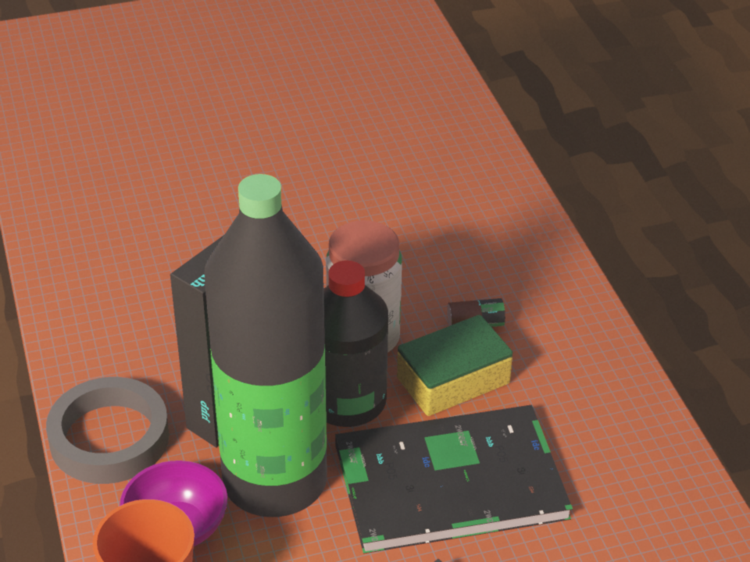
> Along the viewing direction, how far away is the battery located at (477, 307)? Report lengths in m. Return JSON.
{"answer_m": 1.41}
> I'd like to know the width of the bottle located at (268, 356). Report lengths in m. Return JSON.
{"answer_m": 0.09}
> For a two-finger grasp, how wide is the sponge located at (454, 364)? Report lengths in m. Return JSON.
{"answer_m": 0.07}
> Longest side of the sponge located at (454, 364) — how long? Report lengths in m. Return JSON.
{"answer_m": 0.10}
